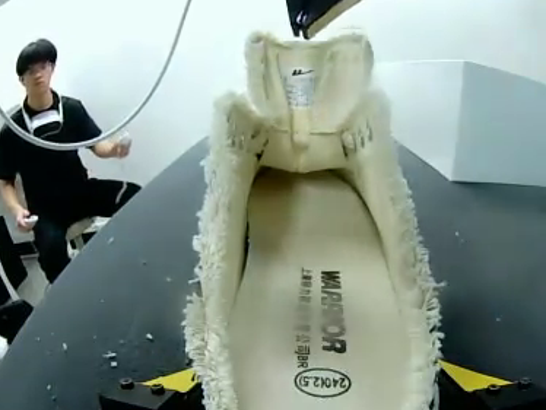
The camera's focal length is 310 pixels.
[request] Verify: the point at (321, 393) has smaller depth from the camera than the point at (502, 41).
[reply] yep
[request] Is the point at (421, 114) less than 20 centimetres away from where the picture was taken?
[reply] nope
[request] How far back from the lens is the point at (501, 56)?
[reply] about 118.0 centimetres
